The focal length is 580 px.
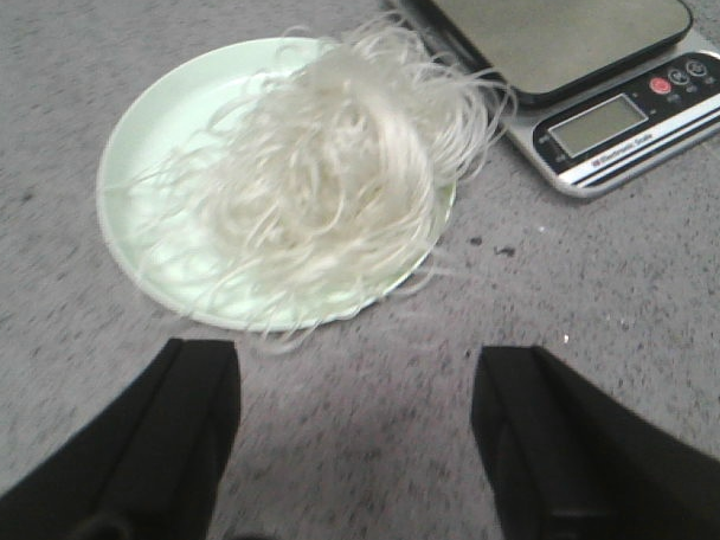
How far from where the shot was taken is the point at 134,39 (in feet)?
1.217

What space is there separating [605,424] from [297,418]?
194 millimetres

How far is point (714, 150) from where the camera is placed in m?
0.336

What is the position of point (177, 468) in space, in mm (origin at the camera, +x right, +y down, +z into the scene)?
(-24, 26, 78)

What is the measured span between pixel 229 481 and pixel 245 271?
88 millimetres

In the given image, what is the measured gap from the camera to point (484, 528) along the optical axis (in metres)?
0.242

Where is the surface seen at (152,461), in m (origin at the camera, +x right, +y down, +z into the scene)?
(-0.028, 0.025, 0.079)

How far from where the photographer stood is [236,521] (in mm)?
242

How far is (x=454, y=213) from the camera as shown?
0.313 m

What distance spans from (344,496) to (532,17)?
0.278 m

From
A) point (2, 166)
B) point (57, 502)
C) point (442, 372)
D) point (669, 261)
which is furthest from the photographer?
point (2, 166)

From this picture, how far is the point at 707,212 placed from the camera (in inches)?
12.44

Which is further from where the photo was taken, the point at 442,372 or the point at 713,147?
the point at 713,147

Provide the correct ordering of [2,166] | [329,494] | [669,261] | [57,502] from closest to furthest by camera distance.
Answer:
[57,502]
[329,494]
[669,261]
[2,166]

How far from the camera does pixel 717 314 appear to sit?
0.944ft

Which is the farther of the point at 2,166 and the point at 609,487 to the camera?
the point at 2,166

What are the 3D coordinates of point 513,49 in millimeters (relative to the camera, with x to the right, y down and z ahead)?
(86, -123, 322)

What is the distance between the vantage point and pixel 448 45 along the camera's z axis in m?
0.338

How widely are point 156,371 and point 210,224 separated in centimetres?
21.0

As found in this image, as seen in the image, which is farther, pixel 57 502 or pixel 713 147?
pixel 713 147

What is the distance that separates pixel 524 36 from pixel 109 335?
27.2 cm

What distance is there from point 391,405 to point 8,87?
0.297m

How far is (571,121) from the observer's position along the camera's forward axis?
1.036ft
